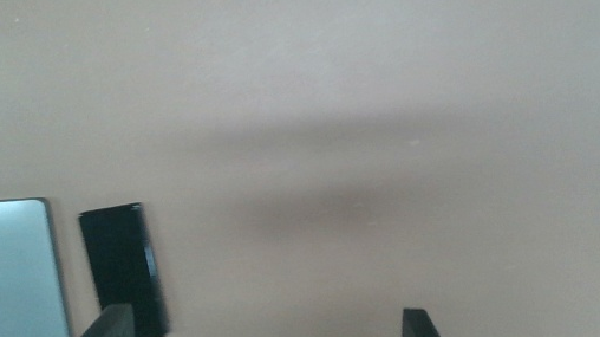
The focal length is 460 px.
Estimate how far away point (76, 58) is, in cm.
48.6
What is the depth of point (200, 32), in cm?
47.9
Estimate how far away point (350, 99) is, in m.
0.486
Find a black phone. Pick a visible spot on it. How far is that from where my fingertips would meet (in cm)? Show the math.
Where the fingertips would meet: pixel (272, 318), depth ≈ 16.4 cm
Black phone: pixel (115, 232), depth ≈ 51.1 cm
Forward = object depth - fingertip depth = 51.1 - 16.4 = 34.7 cm
Right of the fingertips ≈ -20.0 cm
Down from the fingertips ≈ 3.0 cm
Straight-line distance = √(forward² + right² + down²) = √(34.7² + (-20.0)² + 3.0²) = 40.2 cm
